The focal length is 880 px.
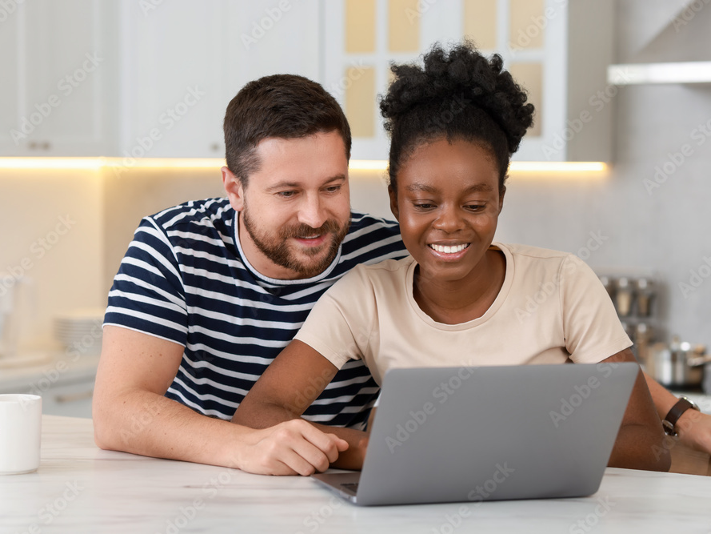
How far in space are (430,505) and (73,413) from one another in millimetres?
2205

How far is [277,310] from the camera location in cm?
152

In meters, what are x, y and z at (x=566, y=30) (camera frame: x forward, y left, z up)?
(2.74, -0.66, 0.74)

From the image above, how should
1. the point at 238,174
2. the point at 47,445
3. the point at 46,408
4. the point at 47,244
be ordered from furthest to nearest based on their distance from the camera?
the point at 47,244
the point at 46,408
the point at 238,174
the point at 47,445

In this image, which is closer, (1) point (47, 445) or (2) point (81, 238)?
(1) point (47, 445)

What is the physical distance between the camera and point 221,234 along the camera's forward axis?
158cm

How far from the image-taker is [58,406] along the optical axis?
2837mm

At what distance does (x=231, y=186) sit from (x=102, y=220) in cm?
238

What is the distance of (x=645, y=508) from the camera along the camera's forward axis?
936 mm

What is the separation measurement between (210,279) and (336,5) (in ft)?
5.71

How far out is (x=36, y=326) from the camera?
10.9 ft

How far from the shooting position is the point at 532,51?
2783 millimetres

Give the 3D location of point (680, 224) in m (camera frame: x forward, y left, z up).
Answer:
(2.97, -1.09, 0.14)

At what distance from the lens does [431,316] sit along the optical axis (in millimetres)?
1357

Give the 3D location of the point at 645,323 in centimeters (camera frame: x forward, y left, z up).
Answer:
(299, -98, -19)

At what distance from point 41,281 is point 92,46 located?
0.89m

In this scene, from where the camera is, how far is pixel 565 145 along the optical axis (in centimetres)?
279

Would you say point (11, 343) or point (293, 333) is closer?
point (293, 333)

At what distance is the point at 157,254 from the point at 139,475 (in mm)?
514

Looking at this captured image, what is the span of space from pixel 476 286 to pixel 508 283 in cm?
5

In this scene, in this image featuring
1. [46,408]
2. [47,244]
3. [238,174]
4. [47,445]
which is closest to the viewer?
[47,445]

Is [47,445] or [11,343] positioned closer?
[47,445]

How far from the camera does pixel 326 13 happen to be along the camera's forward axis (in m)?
3.01
